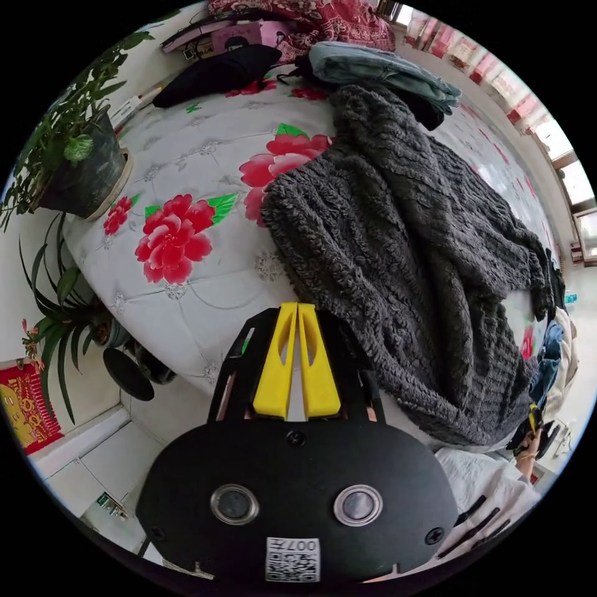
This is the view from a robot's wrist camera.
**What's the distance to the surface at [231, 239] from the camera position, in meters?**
0.180

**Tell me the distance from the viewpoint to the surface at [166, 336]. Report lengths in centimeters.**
17.0

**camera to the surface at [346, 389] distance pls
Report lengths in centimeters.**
6.7

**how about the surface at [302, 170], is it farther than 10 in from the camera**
no

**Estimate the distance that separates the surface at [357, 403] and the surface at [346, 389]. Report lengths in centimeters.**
0.8

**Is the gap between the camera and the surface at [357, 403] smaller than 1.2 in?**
no

